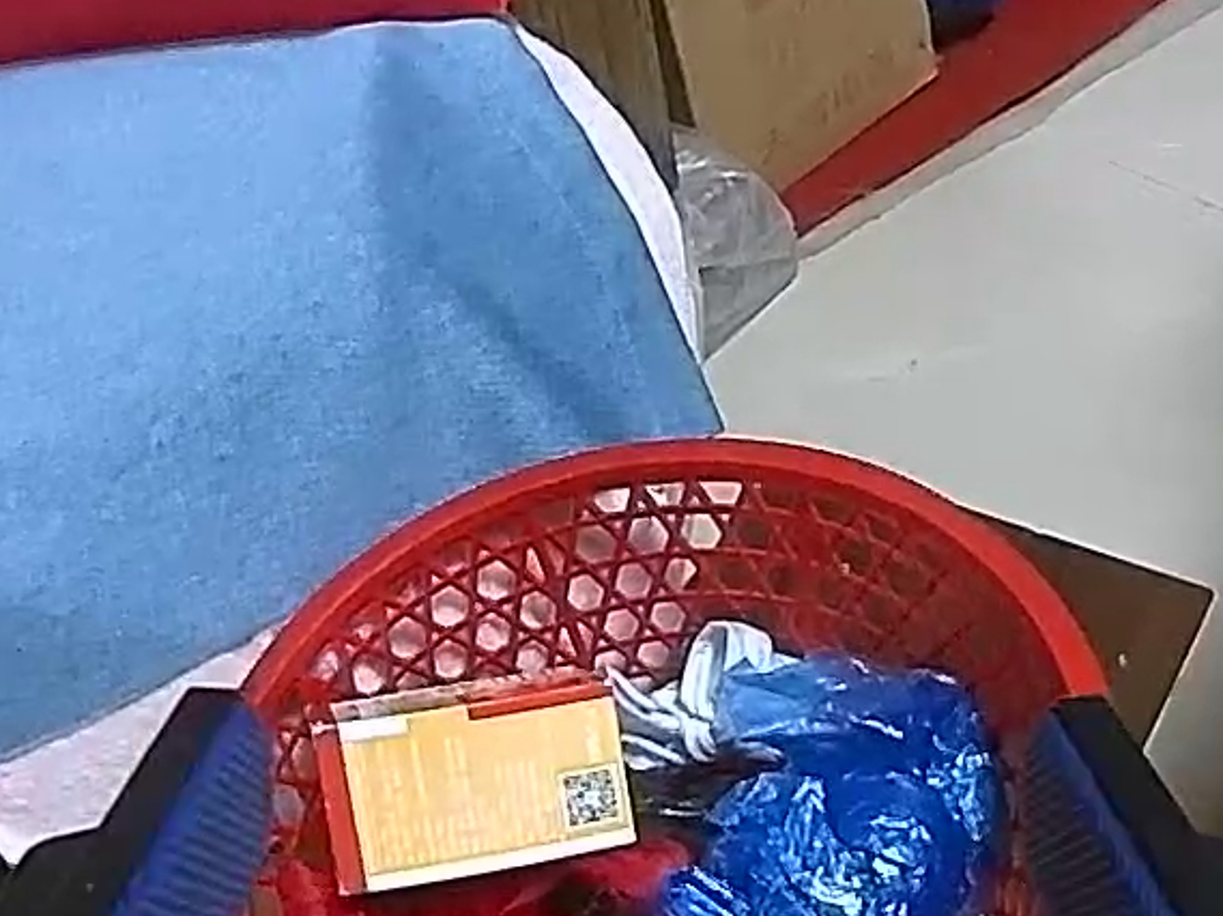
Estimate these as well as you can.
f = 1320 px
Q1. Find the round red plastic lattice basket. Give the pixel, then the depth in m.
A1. 645,850, 0.339 metres

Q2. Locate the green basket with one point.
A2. Not in this picture

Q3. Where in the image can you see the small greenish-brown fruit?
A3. Can't see any small greenish-brown fruit

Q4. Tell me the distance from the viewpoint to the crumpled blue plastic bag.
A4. Approximately 0.306 metres

